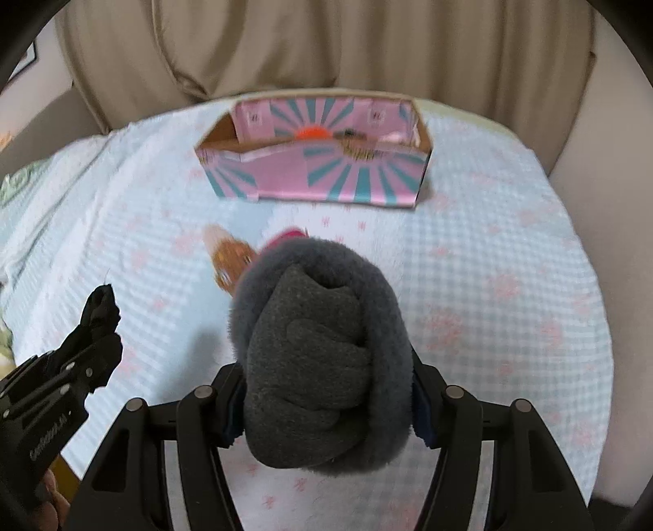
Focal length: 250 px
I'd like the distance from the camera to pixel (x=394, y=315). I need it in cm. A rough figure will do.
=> Looks like 8 cm.
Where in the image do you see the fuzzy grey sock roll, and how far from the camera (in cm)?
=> (x=323, y=351), 8 cm
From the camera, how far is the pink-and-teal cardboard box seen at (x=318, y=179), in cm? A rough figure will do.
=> 30 cm.
